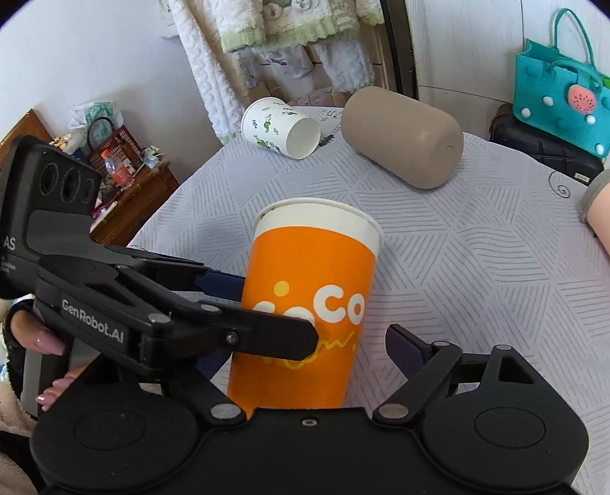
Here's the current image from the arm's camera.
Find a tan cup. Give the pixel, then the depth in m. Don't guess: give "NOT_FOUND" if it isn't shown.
[403, 135], 0.206 m
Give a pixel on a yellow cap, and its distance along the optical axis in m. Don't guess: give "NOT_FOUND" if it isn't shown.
NOT_FOUND
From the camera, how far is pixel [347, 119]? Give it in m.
It's roughly 0.244 m from the lens.
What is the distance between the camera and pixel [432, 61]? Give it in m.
Depth: 0.640 m.
